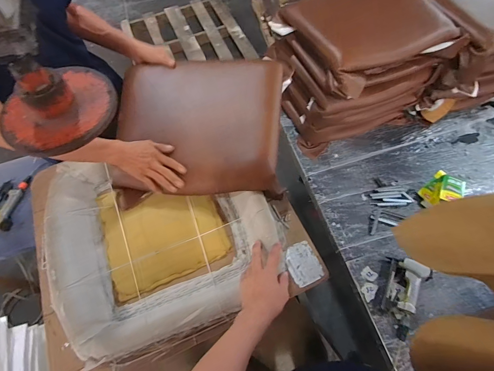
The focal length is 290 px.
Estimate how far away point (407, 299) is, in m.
0.897
